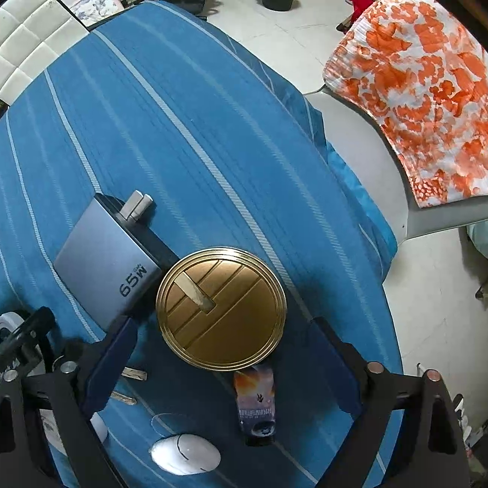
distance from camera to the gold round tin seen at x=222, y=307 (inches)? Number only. 4
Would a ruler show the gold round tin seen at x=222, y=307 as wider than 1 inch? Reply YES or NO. YES.
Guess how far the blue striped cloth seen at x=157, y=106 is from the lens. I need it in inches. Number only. 5
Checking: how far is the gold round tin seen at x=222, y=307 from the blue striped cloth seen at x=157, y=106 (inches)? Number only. 5
